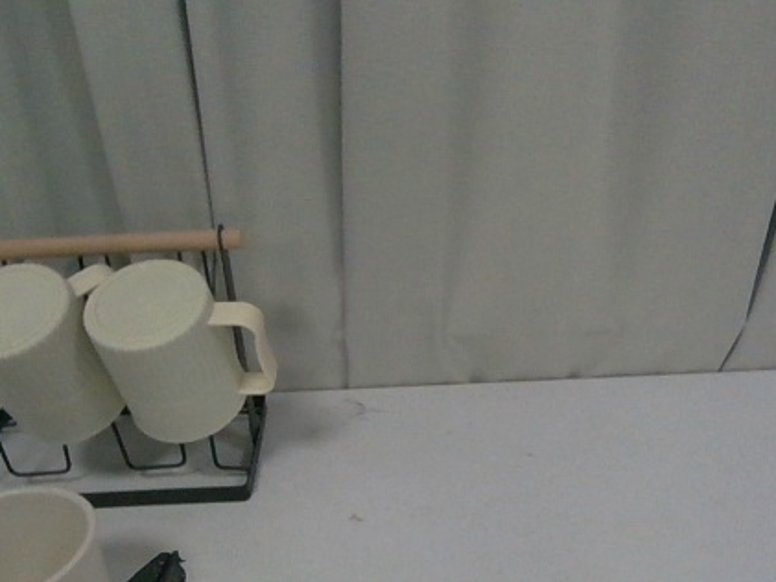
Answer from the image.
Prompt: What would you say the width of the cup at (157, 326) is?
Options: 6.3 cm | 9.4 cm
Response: 9.4 cm

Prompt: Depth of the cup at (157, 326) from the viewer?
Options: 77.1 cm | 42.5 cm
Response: 42.5 cm

